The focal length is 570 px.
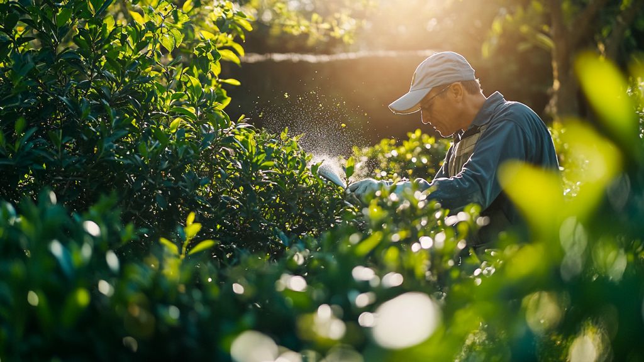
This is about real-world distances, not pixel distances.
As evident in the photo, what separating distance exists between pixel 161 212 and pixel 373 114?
10010 millimetres

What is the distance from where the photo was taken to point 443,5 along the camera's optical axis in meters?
20.9

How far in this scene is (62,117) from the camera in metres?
2.88

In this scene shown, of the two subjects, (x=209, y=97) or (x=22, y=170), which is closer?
(x=22, y=170)

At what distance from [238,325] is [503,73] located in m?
16.9

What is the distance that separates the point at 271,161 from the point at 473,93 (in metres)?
1.77

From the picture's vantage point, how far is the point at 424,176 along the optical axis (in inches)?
229

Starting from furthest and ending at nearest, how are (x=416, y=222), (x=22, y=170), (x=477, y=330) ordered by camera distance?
(x=22, y=170) > (x=416, y=222) > (x=477, y=330)

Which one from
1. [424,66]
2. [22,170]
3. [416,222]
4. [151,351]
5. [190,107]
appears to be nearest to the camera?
[151,351]

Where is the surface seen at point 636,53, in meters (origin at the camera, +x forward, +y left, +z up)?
(14.45, -8.02, 3.24)

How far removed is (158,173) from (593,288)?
2040mm

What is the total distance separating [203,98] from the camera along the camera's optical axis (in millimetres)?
3139

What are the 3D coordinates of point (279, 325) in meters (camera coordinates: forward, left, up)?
(1.35, 0.10, -0.34)

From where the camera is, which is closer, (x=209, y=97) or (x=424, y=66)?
(x=209, y=97)

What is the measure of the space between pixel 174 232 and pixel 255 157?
0.58 m

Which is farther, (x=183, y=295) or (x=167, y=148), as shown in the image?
(x=167, y=148)

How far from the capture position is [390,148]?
19.7ft

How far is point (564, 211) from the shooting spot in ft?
4.05

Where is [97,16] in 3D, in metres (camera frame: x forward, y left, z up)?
(2.82, 1.12, 0.82)

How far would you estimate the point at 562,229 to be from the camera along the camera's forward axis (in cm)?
122

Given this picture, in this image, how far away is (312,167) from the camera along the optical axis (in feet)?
10.3

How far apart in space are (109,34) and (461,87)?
233 centimetres

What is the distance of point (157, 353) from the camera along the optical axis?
3.97 ft
